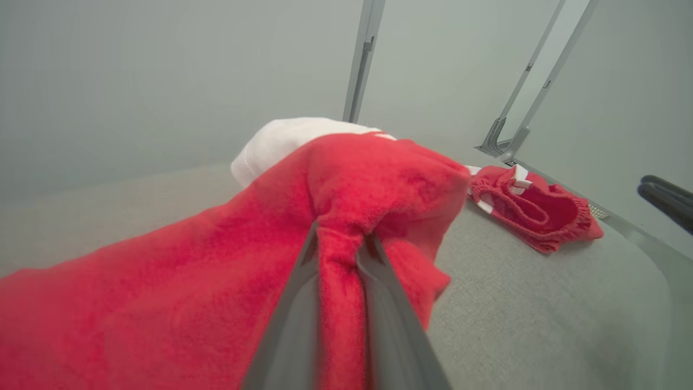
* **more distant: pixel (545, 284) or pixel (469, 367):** Pixel (545, 284)
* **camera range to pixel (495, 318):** 22.9 centimetres
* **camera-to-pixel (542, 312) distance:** 25.1 centimetres
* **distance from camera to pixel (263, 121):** 62.2 centimetres
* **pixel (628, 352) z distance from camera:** 24.7 centimetres
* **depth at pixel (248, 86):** 55.8 centimetres
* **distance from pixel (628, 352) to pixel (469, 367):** 20.5 centimetres
